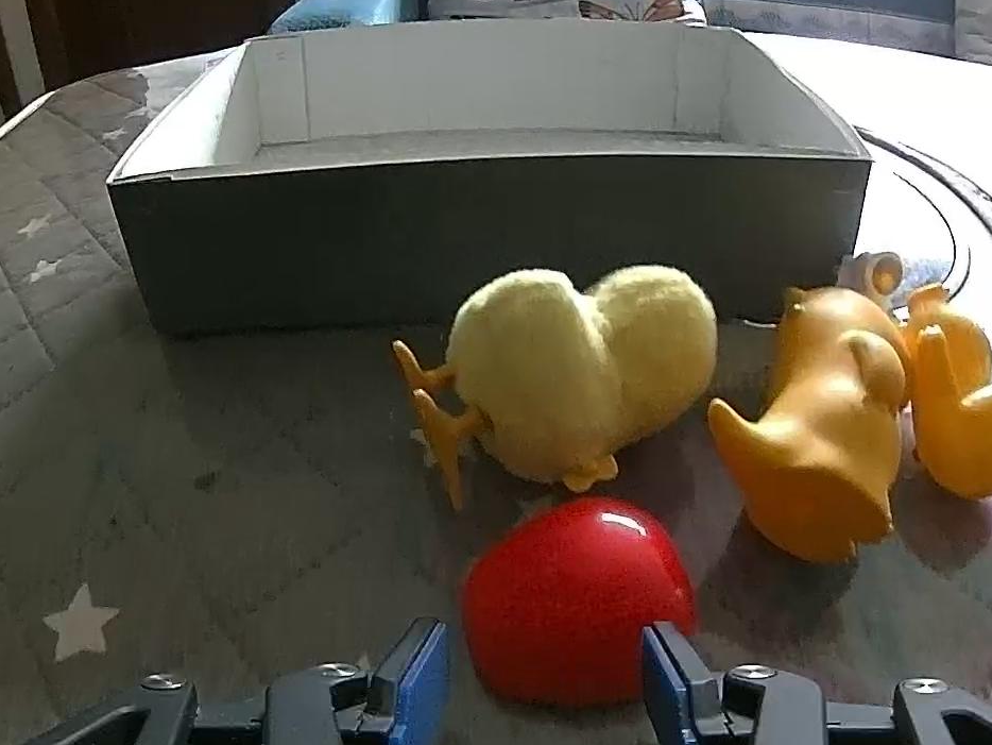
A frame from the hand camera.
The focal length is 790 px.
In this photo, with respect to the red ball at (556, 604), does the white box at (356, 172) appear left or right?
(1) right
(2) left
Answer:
(2)
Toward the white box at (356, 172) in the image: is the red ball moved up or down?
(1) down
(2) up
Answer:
(2)
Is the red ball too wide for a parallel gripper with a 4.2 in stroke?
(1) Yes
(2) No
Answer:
(2)
